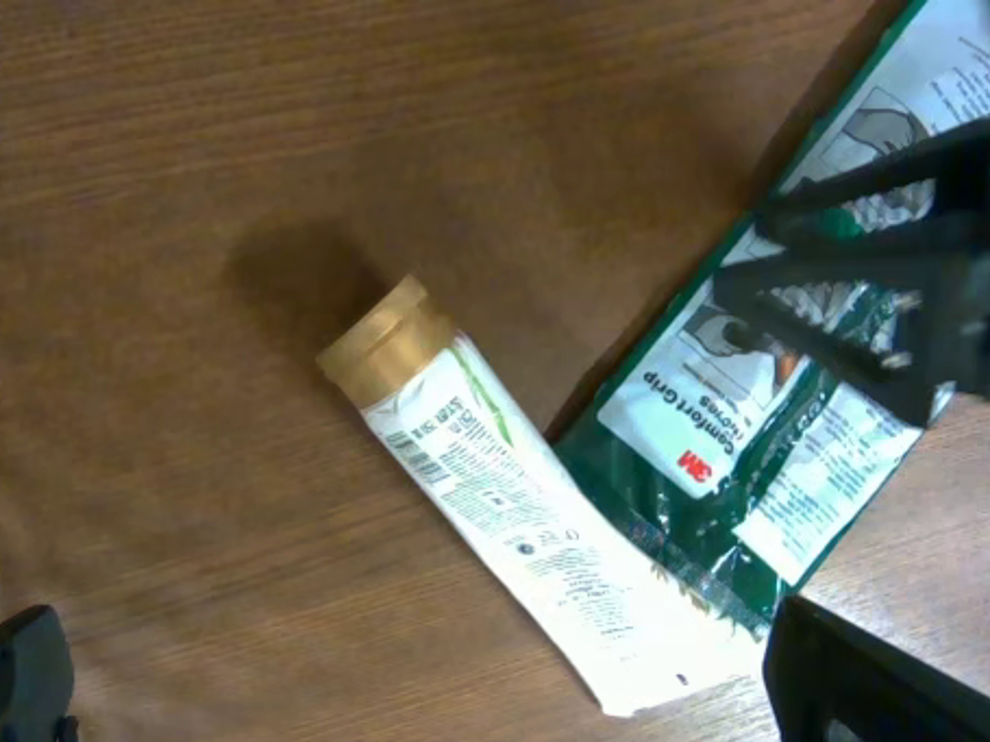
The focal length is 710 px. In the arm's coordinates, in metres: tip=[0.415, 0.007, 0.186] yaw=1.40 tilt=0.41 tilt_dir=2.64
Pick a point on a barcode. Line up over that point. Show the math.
Barcode: at (412, 455)
Going straight down, the gripper lands at: (353, 441)
Offset right in the image: about 0.019 m
Offset up in the image: about -0.001 m
Image right, in the arm's axes = (cos(yaw), sin(yaw)) = (cos(1.40), sin(1.40)) = (0.170, 0.985)
Image up, in the arm's axes = (-sin(yaw), cos(yaw)) = (-0.985, 0.170)
Move = offset right * image right + offset up * image up = 0.019 * (0.170, 0.985) + (-0.001) * (-0.985, 0.170) = (0.004, 0.019) m
Goal = tip + move = (0.415, 0.007) + (0.004, 0.019) = (0.419, 0.026) m
Length of the move = sqrt(0.004^2 + 0.019^2) = 0.019 m
Lined up already (within 0.02 m)? 0.019 < 0.02, so yes
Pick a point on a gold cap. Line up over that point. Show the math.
Gold cap: at (403, 334)
Going straight down, the gripper lands at: (353, 441)
Offset right in the image: about 0.015 m
Offset up in the image: about 0.043 m
Image right, in the arm's axes = (cos(yaw), sin(yaw)) = (cos(1.40), sin(1.40)) = (0.170, 0.985)
Image up, in the arm's axes = (-sin(yaw), cos(yaw)) = (-0.985, 0.170)
Move = offset right * image right + offset up * image up = 0.015 * (0.170, 0.985) + 0.043 * (-0.985, 0.170) = (-0.040, 0.022) m
Goal = tip + move = (0.415, 0.007) + (-0.040, 0.022) = (0.375, 0.029) m
Length of the move = sqrt((-0.040)^2 + 0.022^2) = 0.046 m
Lined up already (within 0.02 m)? 0.046 >= 0.02, so no
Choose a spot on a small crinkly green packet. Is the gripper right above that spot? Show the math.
Small crinkly green packet: at (732, 453)
Going straight down, the gripper lands at: (353, 441)
Offset right in the image: about 0.162 m
Offset up in the image: about -0.006 m
Image right, in the arm's axes = (cos(yaw), sin(yaw)) = (cos(1.40), sin(1.40)) = (0.170, 0.985)
Image up, in the arm's axes = (-sin(yaw), cos(yaw)) = (-0.985, 0.170)
Move = offset right * image right + offset up * image up = 0.162 * (0.170, 0.985) + (-0.006) * (-0.985, 0.170) = (0.033, 0.159) m
Goal = tip + move = (0.415, 0.007) + (0.033, 0.159) = (0.448, 0.166) m
Length of the move = sqrt(0.033^2 + 0.159^2) = 0.162 m
Lined up (within 0.02 m)? 0.162 >= 0.02, so no
